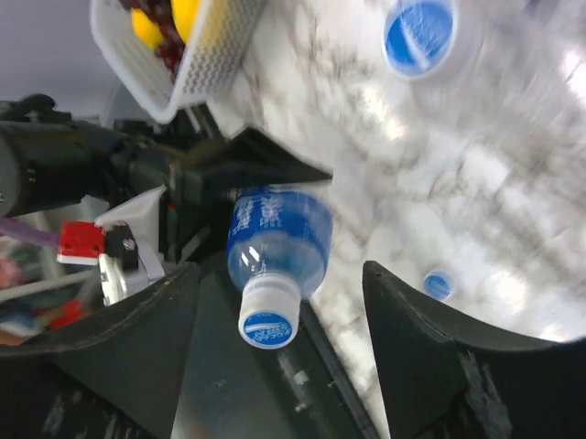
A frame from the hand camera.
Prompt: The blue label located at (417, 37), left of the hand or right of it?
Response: From the hand's current position, the blue label located at (417, 37) is to the right.

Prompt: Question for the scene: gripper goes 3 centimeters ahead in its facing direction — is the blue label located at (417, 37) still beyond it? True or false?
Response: True.

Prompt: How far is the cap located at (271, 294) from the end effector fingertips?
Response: From the end effector fingertips to the cap located at (271, 294) it is 2.6 centimeters.

